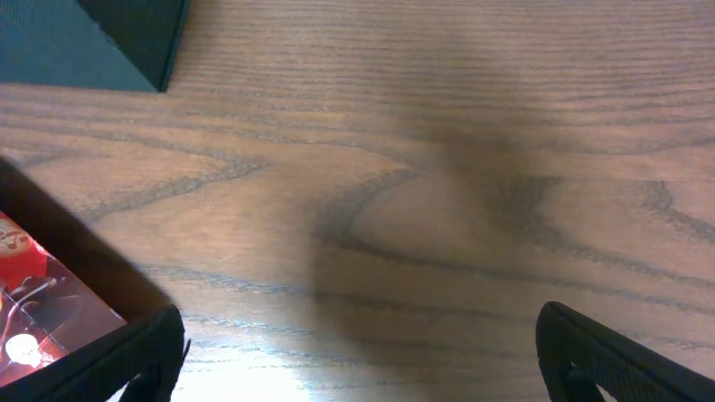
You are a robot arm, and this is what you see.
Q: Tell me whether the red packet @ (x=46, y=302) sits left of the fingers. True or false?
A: true
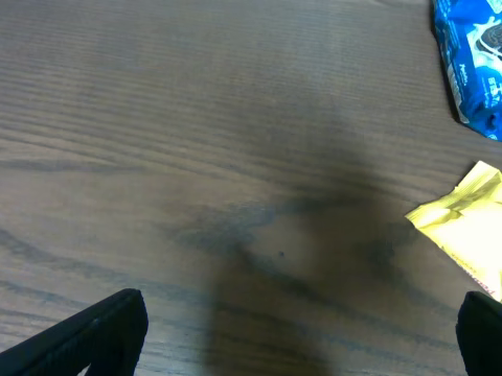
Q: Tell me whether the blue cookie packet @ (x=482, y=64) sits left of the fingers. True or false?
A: false
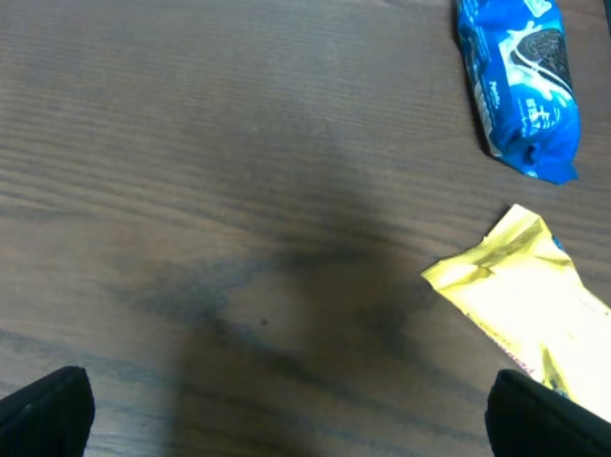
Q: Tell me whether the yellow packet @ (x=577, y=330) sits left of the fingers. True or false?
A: false
